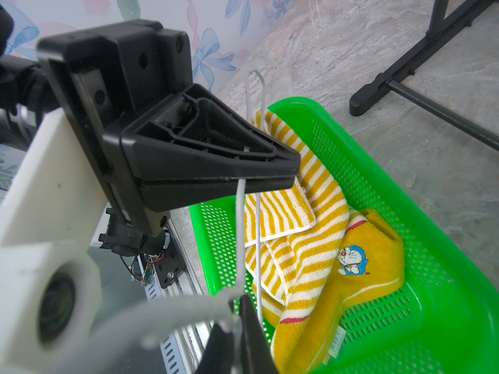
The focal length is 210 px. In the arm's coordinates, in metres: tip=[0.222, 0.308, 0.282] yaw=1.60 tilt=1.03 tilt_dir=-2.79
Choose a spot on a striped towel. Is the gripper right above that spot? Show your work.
Striped towel: at (304, 259)
Spot straight below the gripper: (242, 306)
Gap right in the picture: about -0.007 m, ignoring height (the point only appears right of the landing spot because of the viewpoint)
Gap up in the picture: about 0.048 m
Picture right, in the arm's axes = (cos(yaw), sin(yaw)) = (cos(1.60), sin(1.60)) = (-0.029, 1.000)
Picture up, in the arm's axes = (-sin(yaw), cos(yaw)) = (-1.000, -0.029)
Move = gap right * picture right + gap up * picture up = -0.007 * (-0.029, 1.000) + 0.048 * (-1.000, -0.029) = (-0.048, -0.008) m
Target = tip + move = (0.222, 0.308) + (-0.048, -0.008) = (0.174, 0.300) m
Distance to move = sqrt((-0.048)^2 + (-0.008)^2) = 0.049 m
Lined up (within 0.02 m)? 0.049 >= 0.02, so no
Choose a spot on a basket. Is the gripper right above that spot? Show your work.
Basket: at (440, 291)
Spot straight below the gripper: (242, 306)
Gap right in the picture: about 0.120 m
Gap up in the picture: about 0.013 m
Picture right, in the arm's axes = (cos(yaw), sin(yaw)) = (cos(1.60), sin(1.60)) = (-0.029, 1.000)
Picture up, in the arm's axes = (-sin(yaw), cos(yaw)) = (-1.000, -0.029)
Move = gap right * picture right + gap up * picture up = 0.120 * (-0.029, 1.000) + 0.013 * (-1.000, -0.029) = (-0.016, 0.120) m
Target = tip + move = (0.222, 0.308) + (-0.016, 0.120) = (0.206, 0.428) m
Distance to move = sqrt((-0.016)^2 + 0.120^2) = 0.121 m
Lined up (within 0.02 m)? 0.121 >= 0.02, so no
